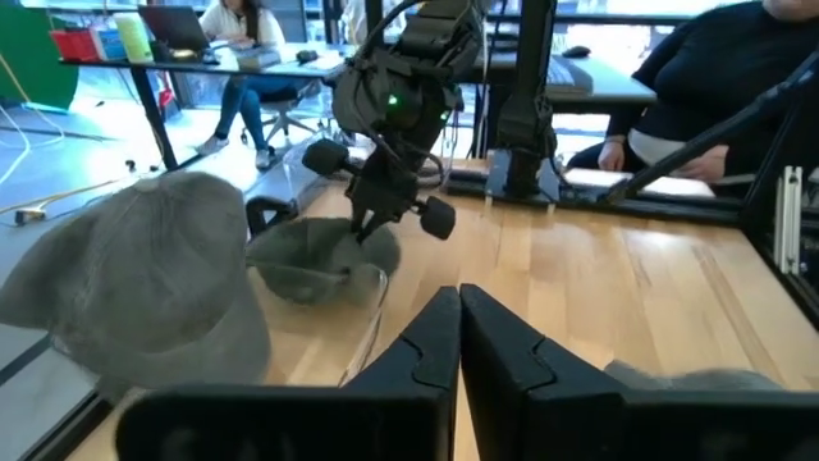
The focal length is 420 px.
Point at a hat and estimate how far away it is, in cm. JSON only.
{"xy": [129, 282], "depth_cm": 31.7}
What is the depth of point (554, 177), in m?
0.77
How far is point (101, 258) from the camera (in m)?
0.30
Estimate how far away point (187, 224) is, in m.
0.35
